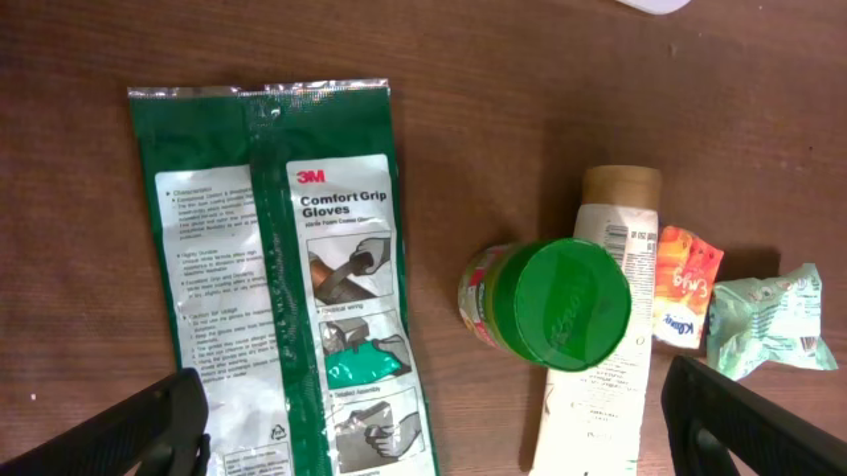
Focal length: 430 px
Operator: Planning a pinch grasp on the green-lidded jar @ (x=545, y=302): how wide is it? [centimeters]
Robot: approximately 6.0 cm
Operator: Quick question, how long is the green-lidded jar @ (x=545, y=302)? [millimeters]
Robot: approximately 93 mm
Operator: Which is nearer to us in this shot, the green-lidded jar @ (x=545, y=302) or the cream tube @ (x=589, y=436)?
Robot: the green-lidded jar
